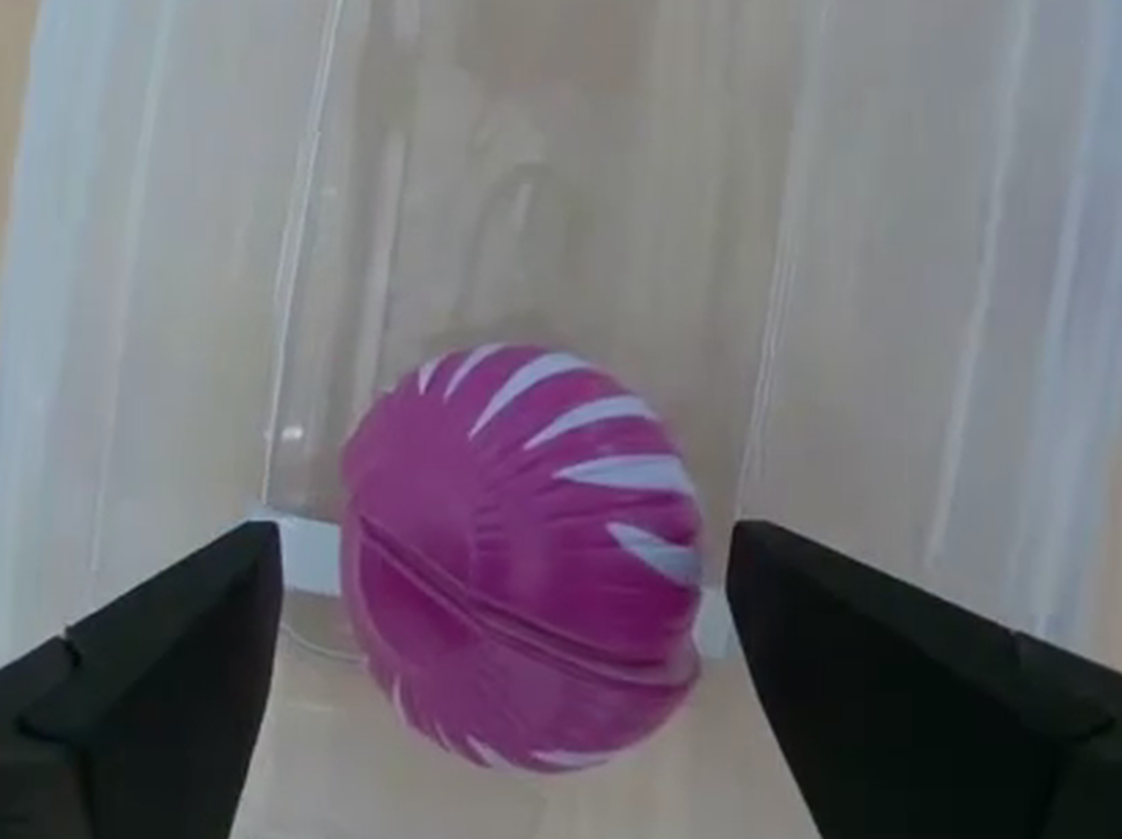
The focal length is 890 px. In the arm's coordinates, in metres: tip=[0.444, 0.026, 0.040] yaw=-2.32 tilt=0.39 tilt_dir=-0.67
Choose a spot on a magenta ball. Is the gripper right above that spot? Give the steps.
Magenta ball: pixel (525, 557)
Where the gripper would land: (514, 568)
Gap right in the picture ≈ 0.001 m
Gap up in the picture ≈ 0.002 m
Picture right, in the arm's axes = (cos(yaw), sin(yaw)) = (cos(-2.32), sin(-2.32)) = (-0.681, -0.732)
Picture up, in the arm's axes = (-sin(yaw), cos(yaw)) = (0.732, -0.681)
Move = gap right * picture right + gap up * picture up = 0.001 * (-0.681, -0.732) + 0.002 * (0.732, -0.681) = (0.001, -0.002) m
Goal = tip + move = (0.444, 0.026) + (0.001, -0.002) = (0.445, 0.024) m
Distance to move = sqrt(0.001^2 + (-0.002)^2) = 0.002 m
Lined up (within 0.02 m)? 0.002 < 0.02, so yes
